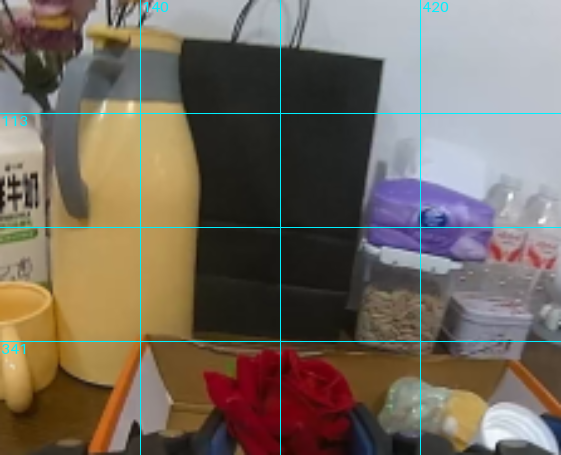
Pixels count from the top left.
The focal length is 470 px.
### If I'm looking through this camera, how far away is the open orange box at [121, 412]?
The distance from the camera to the open orange box at [121, 412] is 26.1 centimeters.

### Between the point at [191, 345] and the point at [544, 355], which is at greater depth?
Of the point at [191, 345] and the point at [544, 355], the camera is farther from the point at [544, 355].

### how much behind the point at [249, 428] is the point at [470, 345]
The front-to-back separation from the point at [249, 428] back to the point at [470, 345] is 40.2 centimeters.

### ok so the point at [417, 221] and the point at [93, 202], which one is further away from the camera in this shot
Between the point at [93, 202] and the point at [417, 221], the one that lies farther from the camera is the point at [417, 221].

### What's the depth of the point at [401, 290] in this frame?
The z-distance from the camera to the point at [401, 290] is 51.3 centimeters.

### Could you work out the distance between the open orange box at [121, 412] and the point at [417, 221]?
As the crow flies, the open orange box at [121, 412] to the point at [417, 221] is 35.4 centimeters.

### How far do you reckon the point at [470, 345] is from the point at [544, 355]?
The estimated distance from the point at [544, 355] to the point at [470, 345] is 14.2 centimeters.

